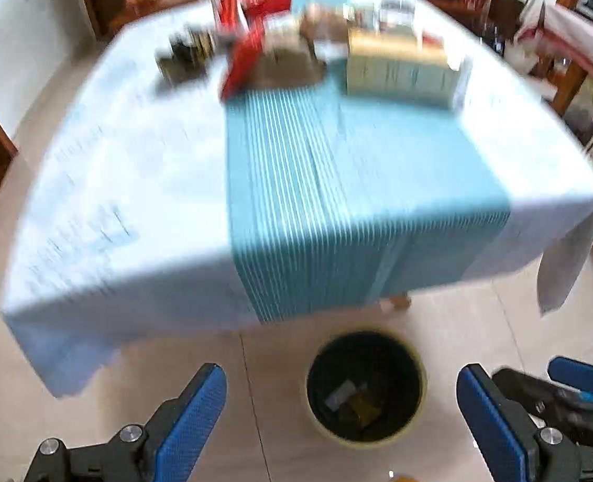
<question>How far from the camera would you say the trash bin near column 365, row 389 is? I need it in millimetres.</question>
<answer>716 millimeters</answer>
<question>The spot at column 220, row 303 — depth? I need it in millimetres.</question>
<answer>254 millimeters</answer>
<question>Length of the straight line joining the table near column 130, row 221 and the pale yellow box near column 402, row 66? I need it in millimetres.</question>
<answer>284 millimeters</answer>
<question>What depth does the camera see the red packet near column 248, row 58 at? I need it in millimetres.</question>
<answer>280 millimeters</answer>
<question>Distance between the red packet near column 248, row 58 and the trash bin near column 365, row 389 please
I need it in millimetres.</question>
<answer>727 millimeters</answer>
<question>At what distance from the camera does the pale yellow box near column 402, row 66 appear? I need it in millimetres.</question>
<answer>277 millimeters</answer>
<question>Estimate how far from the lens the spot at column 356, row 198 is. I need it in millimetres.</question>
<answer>231 millimeters</answer>
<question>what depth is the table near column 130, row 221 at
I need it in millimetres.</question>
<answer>233 millimeters</answer>
